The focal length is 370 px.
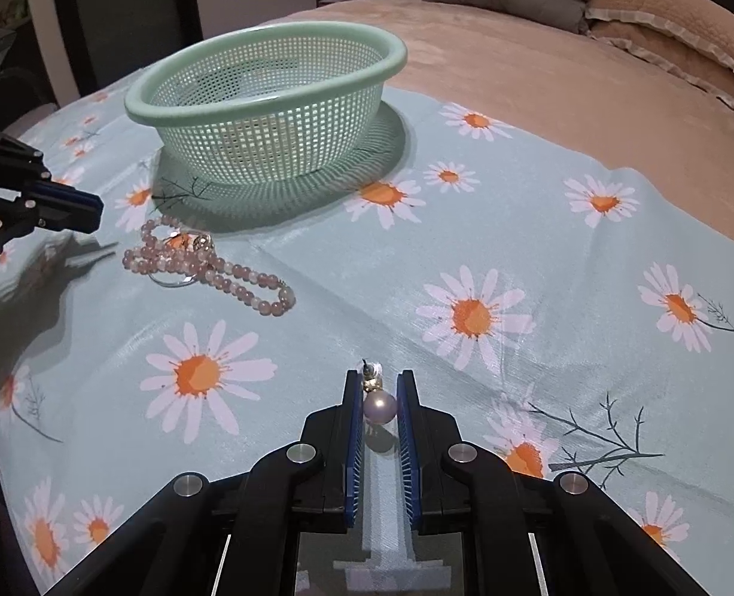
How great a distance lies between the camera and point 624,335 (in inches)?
5.97

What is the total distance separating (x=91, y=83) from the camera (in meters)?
1.099

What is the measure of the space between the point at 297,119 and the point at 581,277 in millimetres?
180

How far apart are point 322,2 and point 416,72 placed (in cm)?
157.5

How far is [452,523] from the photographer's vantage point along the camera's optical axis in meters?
0.066

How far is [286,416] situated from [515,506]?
10.3 cm

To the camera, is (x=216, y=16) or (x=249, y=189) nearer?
(x=249, y=189)

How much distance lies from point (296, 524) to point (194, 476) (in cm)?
2.6

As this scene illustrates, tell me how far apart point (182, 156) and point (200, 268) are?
0.269 feet

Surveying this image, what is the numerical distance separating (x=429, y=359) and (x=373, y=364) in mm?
25

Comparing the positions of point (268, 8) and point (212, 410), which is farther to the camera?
point (268, 8)

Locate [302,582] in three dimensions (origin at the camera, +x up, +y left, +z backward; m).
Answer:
(-0.100, 0.023, -0.099)

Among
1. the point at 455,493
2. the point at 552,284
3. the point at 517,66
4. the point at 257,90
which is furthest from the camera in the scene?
the point at 517,66

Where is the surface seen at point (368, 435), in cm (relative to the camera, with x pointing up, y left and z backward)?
(-5.4, 0.0, -13.9)

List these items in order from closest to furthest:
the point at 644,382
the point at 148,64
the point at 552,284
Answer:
the point at 644,382 < the point at 552,284 < the point at 148,64

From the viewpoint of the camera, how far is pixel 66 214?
159 millimetres

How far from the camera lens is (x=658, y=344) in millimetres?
145

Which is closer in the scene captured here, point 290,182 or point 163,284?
point 163,284

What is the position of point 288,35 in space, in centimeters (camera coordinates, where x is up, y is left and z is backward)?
(25.0, 7.7, -28.0)

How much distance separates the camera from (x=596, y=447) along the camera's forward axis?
12.7cm

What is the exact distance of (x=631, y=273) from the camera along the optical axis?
17.2 centimetres

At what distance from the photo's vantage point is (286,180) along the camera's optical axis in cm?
24.0

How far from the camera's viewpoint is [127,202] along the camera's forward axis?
24.0cm
